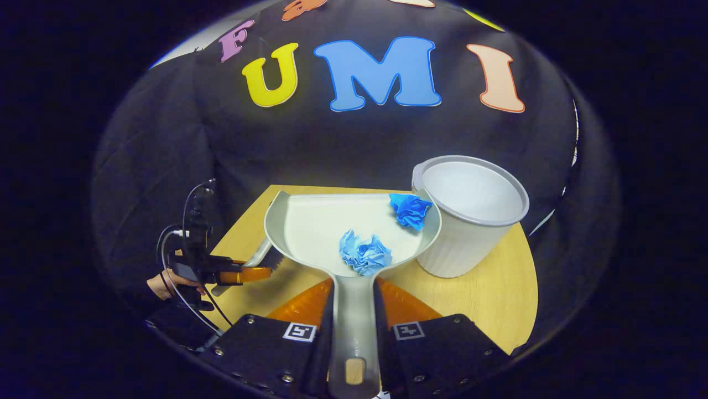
Need depth of the white garbage bin @ (470, 221) from the camera.
Answer: 0.195 meters
Checking: how far is the grey dustpan @ (315, 228) from point (499, 254)?
Answer: 0.451 meters
How far off is the grey dustpan @ (315, 228) from whoever took this picture?
Answer: 0.196 meters
